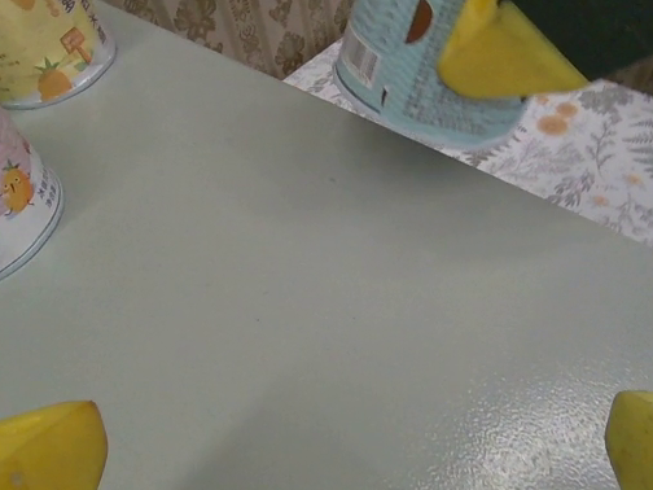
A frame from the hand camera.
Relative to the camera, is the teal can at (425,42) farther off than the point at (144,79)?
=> no
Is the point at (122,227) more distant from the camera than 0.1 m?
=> yes
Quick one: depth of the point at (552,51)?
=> approximately 0.124 m
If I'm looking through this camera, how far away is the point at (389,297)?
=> approximately 0.175 m
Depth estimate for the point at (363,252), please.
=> approximately 0.188 m
